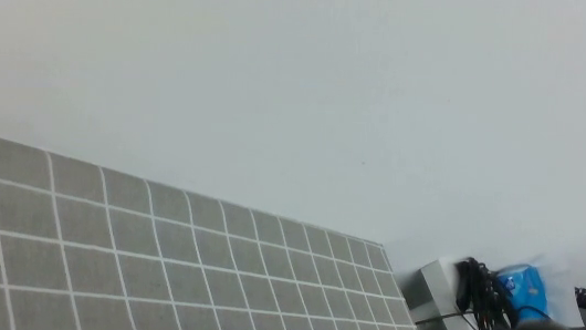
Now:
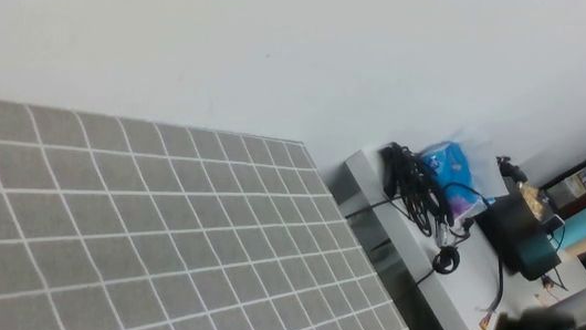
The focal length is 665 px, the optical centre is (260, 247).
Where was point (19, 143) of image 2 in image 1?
[135, 212]
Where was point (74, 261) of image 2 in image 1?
[165, 324]
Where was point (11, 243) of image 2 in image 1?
[115, 299]
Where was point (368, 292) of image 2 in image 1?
out of view
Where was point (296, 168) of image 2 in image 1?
[373, 269]
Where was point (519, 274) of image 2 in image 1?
out of view
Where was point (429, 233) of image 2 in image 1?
out of view
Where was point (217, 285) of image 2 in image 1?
out of view
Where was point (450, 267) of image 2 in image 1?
out of view
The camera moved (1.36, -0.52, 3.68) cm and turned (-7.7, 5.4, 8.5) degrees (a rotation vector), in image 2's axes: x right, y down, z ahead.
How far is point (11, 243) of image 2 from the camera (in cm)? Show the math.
Same point in image 1: (115, 299)
Lens distortion: small
Corrected for the turn = (115, 299) rotated by (7.7, -5.4, -8.5) degrees = (51, 236)
Parallax in x = 51 - 11 = 40 px
Pixels from centre = 51 - 260 = -209 px
Depth = (focal length × move right - pixels from centre × move ahead) / parallax = (665 × 1.36 - (-209) × 3.68) / 40 = (904.4 - (-769.12)) / 40 = 1673.52 / 40 = 41.8 cm
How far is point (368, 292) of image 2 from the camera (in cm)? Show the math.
Same point in image 1: out of view, so can't triangulate
Depth ≈ 74.6 cm
